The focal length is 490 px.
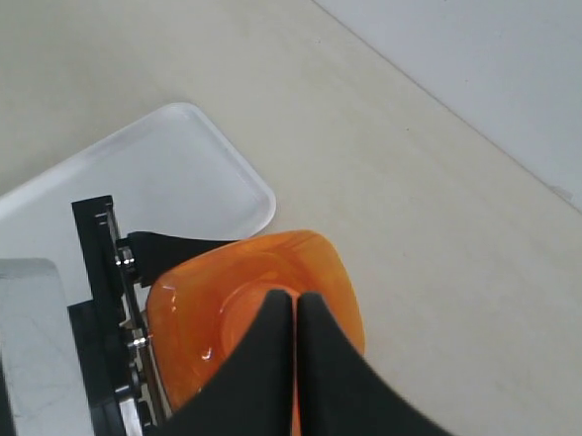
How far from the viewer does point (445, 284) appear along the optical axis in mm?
415

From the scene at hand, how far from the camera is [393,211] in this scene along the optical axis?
0.454m

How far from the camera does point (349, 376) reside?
81 millimetres

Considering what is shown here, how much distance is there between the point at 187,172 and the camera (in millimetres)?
464

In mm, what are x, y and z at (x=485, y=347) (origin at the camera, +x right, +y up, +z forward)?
(153, -102, 388)

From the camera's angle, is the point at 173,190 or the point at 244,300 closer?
the point at 244,300

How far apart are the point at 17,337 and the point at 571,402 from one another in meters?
0.367

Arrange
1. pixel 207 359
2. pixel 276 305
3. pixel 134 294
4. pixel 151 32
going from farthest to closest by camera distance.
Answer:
1. pixel 151 32
2. pixel 134 294
3. pixel 207 359
4. pixel 276 305

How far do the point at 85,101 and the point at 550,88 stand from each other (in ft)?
1.484

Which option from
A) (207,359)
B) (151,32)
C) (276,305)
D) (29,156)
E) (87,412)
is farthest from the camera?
(151,32)

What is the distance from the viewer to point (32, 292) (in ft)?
0.603

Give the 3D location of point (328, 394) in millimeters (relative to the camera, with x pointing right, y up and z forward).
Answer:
(6, -27, 75)

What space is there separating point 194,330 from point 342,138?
32.3 centimetres

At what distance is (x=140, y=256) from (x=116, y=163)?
0.844 ft

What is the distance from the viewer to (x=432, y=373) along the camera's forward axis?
38.3cm

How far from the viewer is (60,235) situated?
0.446 m

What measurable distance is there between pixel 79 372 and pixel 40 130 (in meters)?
0.399

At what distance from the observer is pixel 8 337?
0.567 ft

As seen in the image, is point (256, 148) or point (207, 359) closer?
point (207, 359)

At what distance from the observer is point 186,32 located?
1.887ft

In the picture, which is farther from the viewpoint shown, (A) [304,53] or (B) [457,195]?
(A) [304,53]

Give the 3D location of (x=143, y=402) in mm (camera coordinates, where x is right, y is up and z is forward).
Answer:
(-71, -88, 240)

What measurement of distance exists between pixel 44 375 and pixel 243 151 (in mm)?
335
